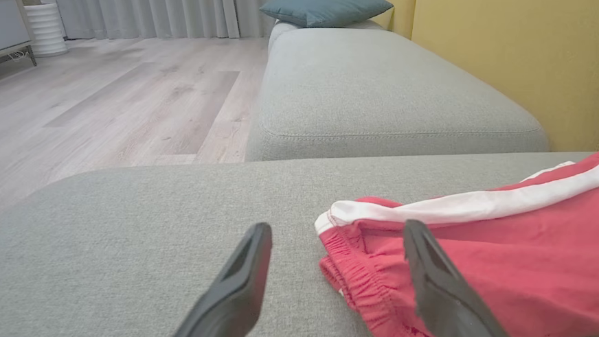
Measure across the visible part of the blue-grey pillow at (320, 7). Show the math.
True span ≈ 63.9 cm
Endpoints: (261, 7), (391, 7)
Span in the image = 391 − 261 = 130 px
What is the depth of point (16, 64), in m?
2.309
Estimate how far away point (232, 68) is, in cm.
224.4
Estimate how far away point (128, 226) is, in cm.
28.4
